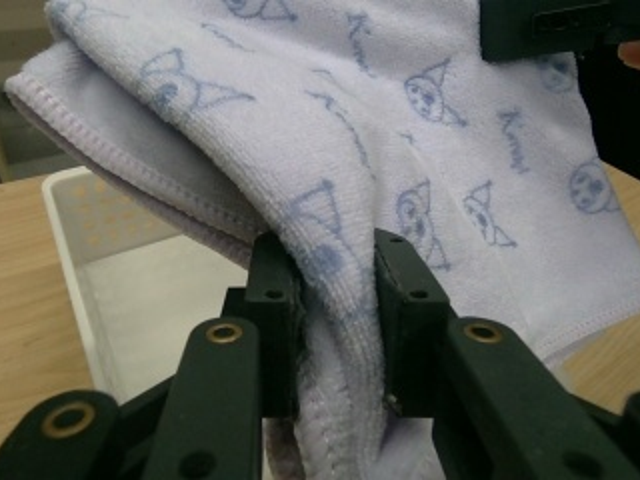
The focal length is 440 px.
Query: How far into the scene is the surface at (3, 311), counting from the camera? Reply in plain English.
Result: That's 0.302 m.
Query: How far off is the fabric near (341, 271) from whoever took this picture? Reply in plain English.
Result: Looks like 0.088 m.
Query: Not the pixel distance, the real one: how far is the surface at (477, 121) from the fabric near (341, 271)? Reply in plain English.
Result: Straight line: 0.108 m.
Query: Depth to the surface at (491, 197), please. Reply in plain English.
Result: It's roughly 0.166 m from the lens.
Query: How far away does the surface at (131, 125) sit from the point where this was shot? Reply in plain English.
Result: Around 0.093 m.
